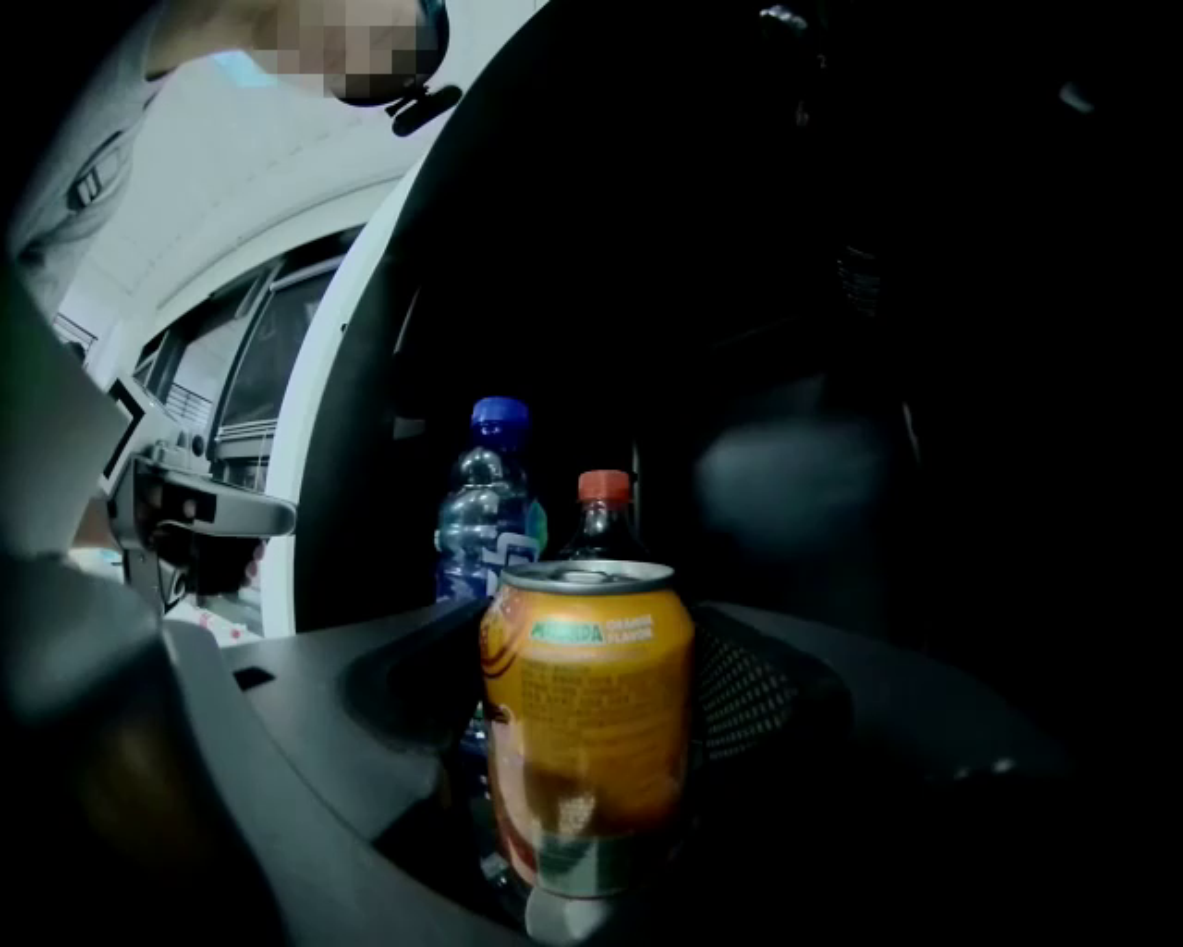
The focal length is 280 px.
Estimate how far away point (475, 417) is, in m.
0.165
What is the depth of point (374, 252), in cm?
49.7
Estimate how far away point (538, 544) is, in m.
0.153
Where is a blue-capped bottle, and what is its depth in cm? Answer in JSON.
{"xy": [490, 518], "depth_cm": 13.9}
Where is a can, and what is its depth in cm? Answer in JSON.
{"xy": [585, 646], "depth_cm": 6.0}
